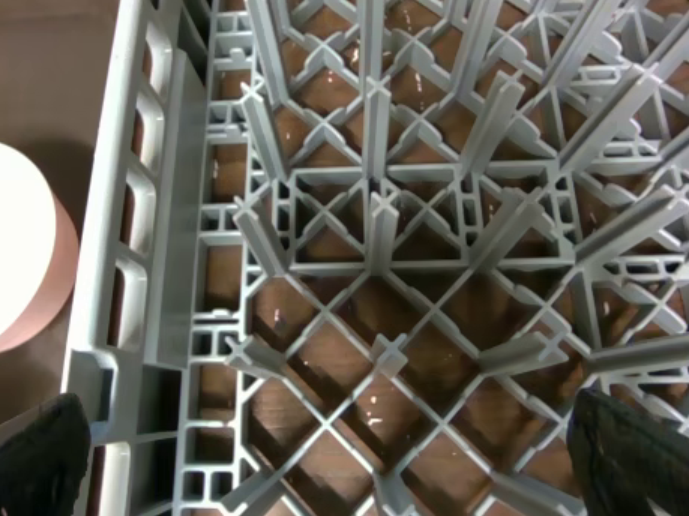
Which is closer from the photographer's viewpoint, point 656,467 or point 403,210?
point 656,467

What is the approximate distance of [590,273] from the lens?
255 mm

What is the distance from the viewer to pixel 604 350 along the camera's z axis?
23.2cm

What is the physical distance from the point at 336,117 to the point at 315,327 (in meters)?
0.123

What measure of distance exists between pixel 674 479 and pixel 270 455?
0.203 m

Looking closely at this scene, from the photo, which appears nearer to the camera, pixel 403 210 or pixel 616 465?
pixel 616 465

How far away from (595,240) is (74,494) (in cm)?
23.1

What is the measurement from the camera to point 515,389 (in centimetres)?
24.5

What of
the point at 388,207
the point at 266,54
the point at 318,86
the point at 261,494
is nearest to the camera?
the point at 388,207

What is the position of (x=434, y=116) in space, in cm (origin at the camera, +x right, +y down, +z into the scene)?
(5.3, -8.4, 29.2)

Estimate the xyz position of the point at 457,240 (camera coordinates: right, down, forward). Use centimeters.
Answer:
(5.9, -0.9, 26.2)

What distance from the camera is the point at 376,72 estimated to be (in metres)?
0.248

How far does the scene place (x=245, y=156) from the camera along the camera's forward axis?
292 mm

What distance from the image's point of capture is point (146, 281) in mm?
206

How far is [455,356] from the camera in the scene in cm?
25.4

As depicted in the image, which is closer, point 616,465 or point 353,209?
point 616,465

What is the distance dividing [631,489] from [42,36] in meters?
0.399

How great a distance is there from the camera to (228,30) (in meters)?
0.307

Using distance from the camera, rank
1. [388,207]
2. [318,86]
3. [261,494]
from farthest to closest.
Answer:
[318,86], [261,494], [388,207]

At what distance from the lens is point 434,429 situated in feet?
0.781

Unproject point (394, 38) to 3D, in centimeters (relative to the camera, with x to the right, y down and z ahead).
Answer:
(3.0, -13.6, 30.1)

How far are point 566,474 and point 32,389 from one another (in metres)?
0.267

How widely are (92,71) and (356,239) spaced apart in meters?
0.212
